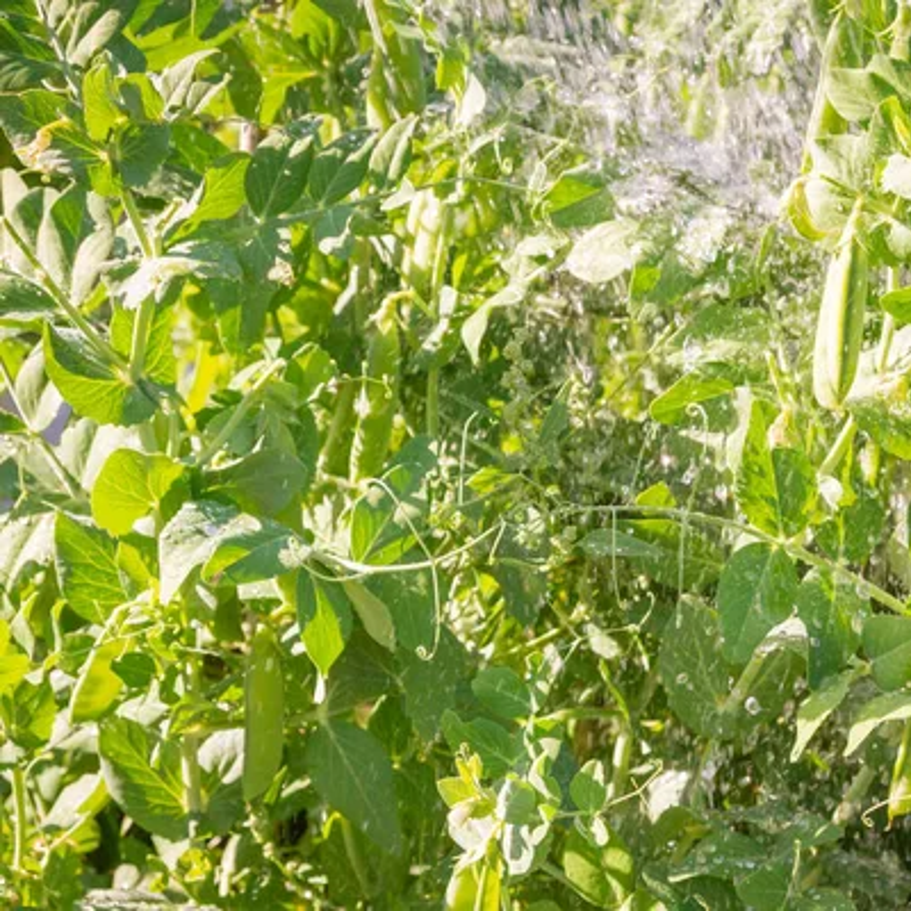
the plant stem at (768, 540) aperture needed - 0.3 cm
the broad green leaf at (773, 479) real width - 2.9 cm
larger of pair the green pea pod at (841, 319) and the broad green leaf at (773, 479) - the green pea pod
the green leaf at (695, 668) range from camera - 109.0 cm
object width the green pea pod at (841, 319) - 1.6 cm
